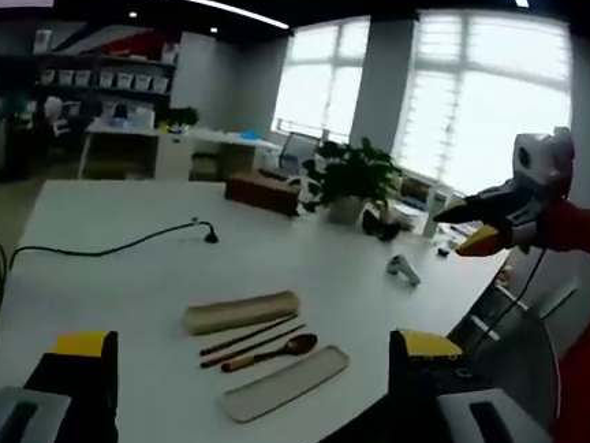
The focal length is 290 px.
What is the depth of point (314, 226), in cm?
109.2
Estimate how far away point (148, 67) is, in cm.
417.3
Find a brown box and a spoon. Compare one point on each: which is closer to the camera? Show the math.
Brown box: at (258, 192), depth ≈ 120.0 cm
Spoon: at (298, 343), depth ≈ 47.5 cm
Comparison: 47.5 < 120.0
Answer: spoon
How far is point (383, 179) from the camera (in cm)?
118.4
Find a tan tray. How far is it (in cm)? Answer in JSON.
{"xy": [246, 404], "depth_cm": 33.5}
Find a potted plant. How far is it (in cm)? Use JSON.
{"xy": [355, 178], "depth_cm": 120.4}
